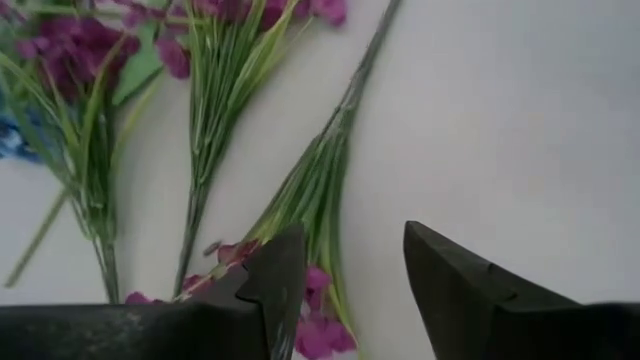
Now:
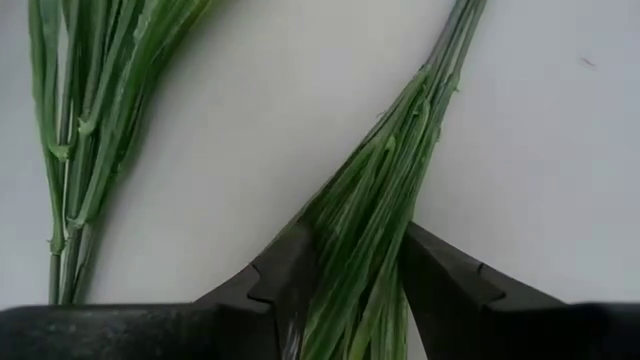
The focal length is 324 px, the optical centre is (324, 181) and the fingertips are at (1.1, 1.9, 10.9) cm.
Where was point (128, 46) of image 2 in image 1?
[225, 108]
